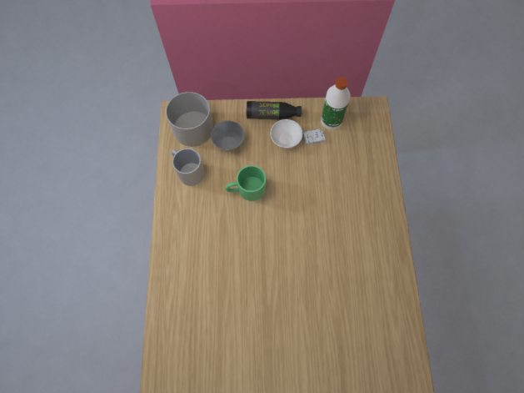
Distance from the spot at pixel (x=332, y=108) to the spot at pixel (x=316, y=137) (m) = 0.10 m
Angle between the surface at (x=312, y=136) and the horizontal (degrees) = 0 degrees
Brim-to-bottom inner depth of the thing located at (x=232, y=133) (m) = 0.05 m
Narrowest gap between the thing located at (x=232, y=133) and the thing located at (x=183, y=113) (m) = 0.01 m
